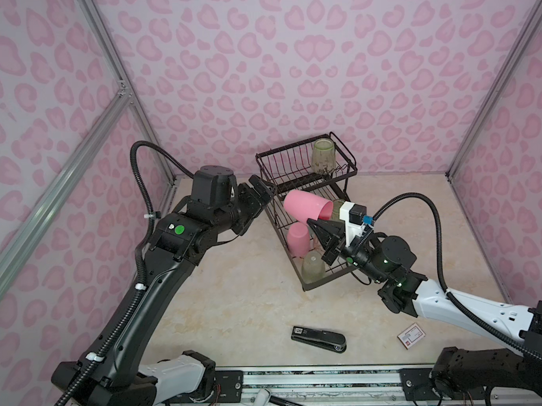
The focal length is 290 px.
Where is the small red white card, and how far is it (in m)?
(413, 334), 0.822 m
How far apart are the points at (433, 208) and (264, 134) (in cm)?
70.4
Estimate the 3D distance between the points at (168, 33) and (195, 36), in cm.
7.5
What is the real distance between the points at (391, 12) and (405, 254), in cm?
68.1
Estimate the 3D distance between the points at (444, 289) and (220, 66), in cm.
86.2
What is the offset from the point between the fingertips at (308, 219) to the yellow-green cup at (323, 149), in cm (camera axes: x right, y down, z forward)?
5.7, -20.0, 23.9
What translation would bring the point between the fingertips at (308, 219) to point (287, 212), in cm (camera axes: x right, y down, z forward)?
-5.1, -1.3, 5.4
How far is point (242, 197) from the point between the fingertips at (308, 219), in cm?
16.2
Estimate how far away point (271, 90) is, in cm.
98.4
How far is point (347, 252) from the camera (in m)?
0.62
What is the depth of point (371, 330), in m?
0.84
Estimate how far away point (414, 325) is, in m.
0.83
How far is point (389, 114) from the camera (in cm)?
106.2
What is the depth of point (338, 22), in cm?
83.4
